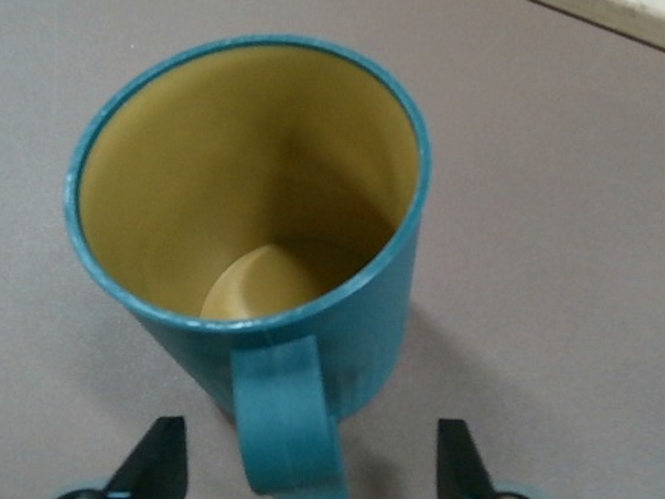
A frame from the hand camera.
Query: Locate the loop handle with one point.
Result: x=289, y=426
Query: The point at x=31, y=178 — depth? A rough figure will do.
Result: 10 inches
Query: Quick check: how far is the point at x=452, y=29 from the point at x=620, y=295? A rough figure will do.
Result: 6 inches
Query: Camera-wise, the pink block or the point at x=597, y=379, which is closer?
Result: not found
